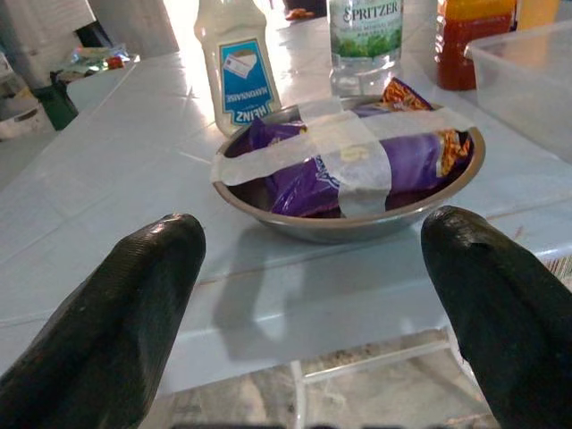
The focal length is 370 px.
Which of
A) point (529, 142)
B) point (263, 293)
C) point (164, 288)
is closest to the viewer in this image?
point (164, 288)

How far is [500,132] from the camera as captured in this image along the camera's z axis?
25.7cm

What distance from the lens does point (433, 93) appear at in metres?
0.353

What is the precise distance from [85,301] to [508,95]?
30.7 centimetres

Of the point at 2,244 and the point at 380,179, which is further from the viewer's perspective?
the point at 2,244

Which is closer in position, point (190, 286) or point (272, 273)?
point (190, 286)

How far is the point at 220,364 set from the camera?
6.72 inches

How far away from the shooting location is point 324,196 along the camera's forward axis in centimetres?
19.1

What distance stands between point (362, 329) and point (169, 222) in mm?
116

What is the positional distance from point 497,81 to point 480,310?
266 millimetres

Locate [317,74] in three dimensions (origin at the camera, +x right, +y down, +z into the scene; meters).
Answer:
(0.038, -0.188, 0.492)

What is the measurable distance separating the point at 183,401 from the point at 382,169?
0.890 meters

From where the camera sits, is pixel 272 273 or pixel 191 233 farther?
pixel 272 273

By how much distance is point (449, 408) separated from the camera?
793 millimetres

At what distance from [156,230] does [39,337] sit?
0.101 ft

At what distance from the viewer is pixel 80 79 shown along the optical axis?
1.226 meters

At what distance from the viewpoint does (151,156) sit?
0.349 metres

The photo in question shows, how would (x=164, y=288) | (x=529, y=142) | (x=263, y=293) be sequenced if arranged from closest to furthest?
(x=164, y=288) → (x=263, y=293) → (x=529, y=142)

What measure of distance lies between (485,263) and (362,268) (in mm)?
109

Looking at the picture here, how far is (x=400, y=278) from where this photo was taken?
170 millimetres

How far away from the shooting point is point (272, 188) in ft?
0.661

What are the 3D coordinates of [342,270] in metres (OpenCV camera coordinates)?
(0.026, 0.028, 0.181)

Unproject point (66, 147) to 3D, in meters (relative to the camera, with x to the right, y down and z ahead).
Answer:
(-0.260, -0.076, 0.422)
